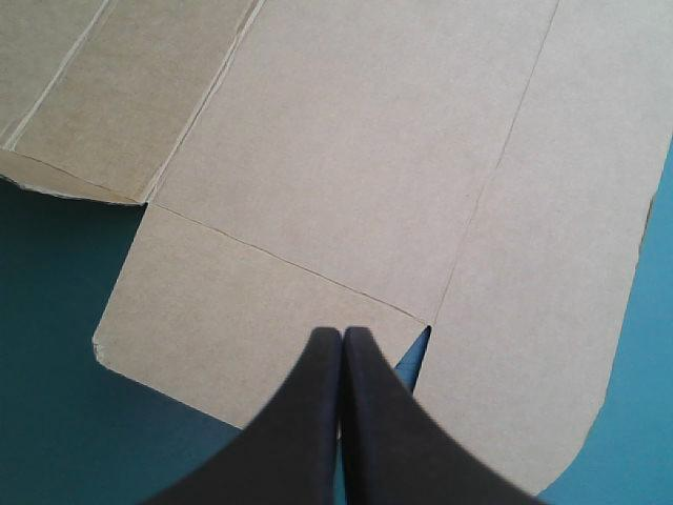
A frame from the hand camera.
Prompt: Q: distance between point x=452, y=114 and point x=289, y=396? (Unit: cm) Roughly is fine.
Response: 26

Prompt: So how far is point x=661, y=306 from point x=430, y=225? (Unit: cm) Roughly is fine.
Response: 14

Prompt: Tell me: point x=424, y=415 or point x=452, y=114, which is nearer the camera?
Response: point x=424, y=415

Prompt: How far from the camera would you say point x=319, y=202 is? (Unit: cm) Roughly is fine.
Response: 29

